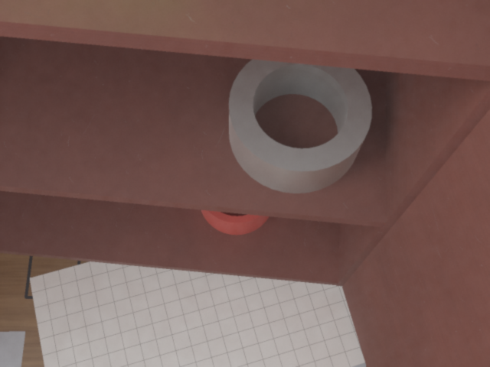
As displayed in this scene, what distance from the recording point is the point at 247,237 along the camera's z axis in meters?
0.737

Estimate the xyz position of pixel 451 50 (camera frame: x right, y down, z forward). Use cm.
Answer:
(9.6, -6.2, 28.3)

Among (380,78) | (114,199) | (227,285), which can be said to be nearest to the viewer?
(114,199)

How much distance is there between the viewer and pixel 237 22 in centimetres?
28.6

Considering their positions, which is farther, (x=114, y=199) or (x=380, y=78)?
(x=380, y=78)

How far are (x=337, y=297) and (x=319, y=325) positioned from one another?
0.132ft

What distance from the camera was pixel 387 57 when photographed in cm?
28.2

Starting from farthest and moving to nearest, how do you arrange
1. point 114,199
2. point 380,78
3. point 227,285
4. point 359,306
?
1. point 227,285
2. point 359,306
3. point 380,78
4. point 114,199

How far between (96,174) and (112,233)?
23.8cm

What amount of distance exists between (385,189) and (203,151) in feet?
0.517

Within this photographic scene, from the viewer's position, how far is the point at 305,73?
508 millimetres

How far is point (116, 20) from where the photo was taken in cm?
28.5

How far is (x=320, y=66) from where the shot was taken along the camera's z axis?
497 mm

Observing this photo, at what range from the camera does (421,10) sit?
11.46 inches

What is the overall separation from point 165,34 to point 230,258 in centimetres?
47.2

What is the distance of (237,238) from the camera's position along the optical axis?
28.96 inches

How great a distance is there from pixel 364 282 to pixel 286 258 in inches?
5.00

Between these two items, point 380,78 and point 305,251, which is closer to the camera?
point 380,78

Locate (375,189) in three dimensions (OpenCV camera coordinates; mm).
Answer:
(110, 5, 510)

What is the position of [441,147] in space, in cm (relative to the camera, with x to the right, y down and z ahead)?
(11.9, -2.2, 36.7)

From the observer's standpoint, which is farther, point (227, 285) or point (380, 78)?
point (227, 285)

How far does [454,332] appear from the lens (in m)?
0.421

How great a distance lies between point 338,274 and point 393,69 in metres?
0.464
